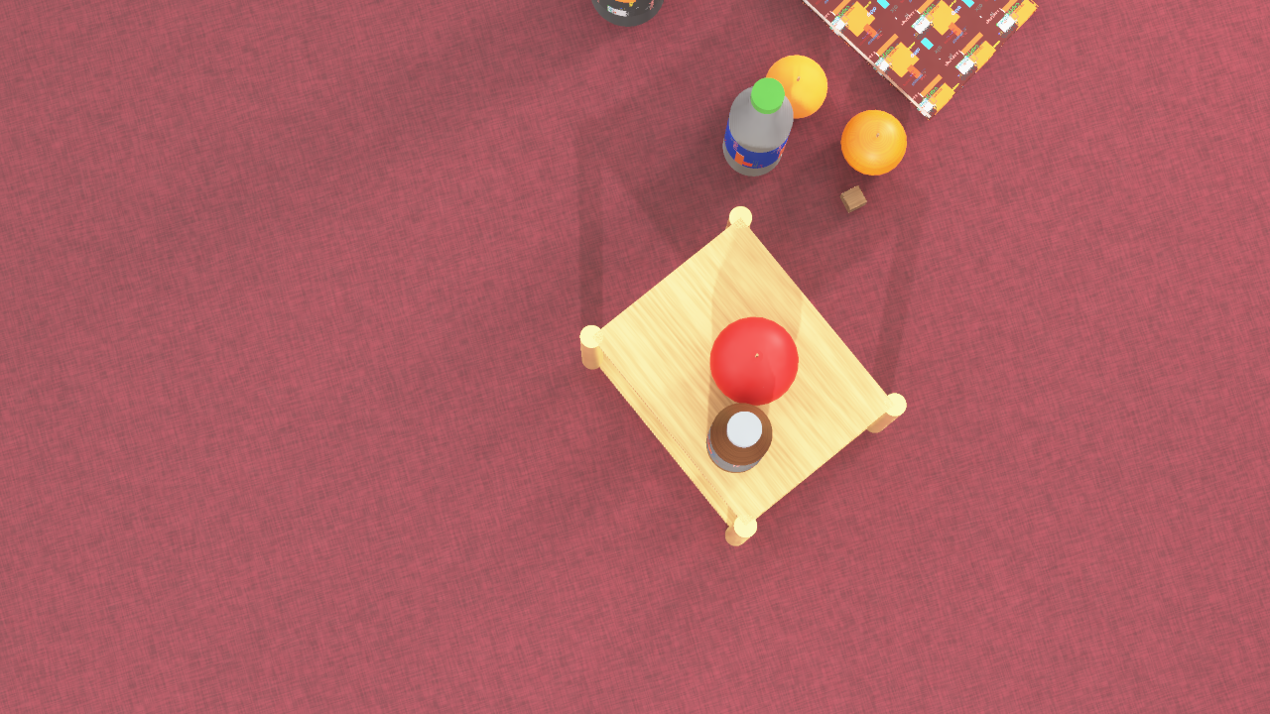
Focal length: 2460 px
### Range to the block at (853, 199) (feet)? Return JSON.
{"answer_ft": 8.0}

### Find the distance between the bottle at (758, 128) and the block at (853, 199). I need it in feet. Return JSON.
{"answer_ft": 0.6}

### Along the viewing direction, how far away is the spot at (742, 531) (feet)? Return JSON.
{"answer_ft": 7.3}

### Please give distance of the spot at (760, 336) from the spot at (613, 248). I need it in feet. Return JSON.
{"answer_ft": 1.0}

